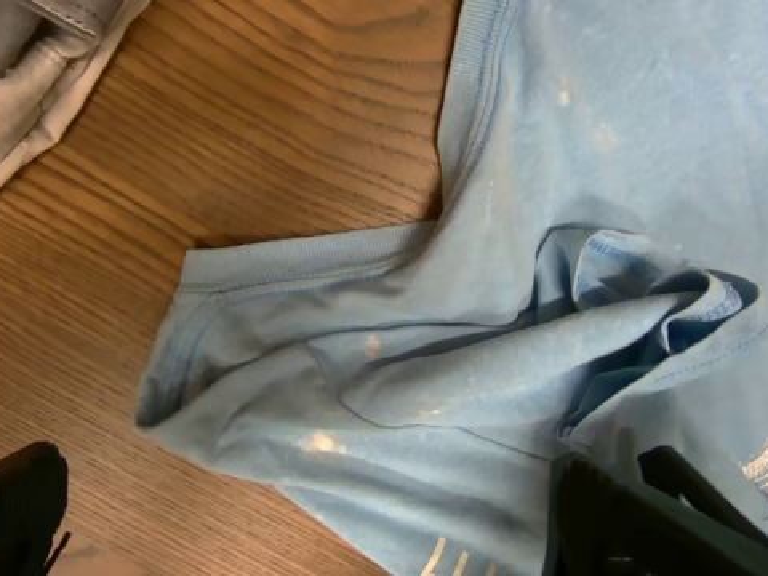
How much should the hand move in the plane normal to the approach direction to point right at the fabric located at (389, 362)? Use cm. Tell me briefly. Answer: Shift 3 centimetres right and 6 centimetres down.
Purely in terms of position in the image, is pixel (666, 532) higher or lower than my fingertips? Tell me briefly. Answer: Pixel (666, 532) is lower in the image.
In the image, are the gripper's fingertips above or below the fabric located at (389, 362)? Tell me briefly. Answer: In the image, the gripper's fingertips are below the fabric located at (389, 362).
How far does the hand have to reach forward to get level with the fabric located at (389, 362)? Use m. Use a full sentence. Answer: Counting only the direction the gripper points, the fabric located at (389, 362) is ahead of the jaw tips by 0.12 metres.
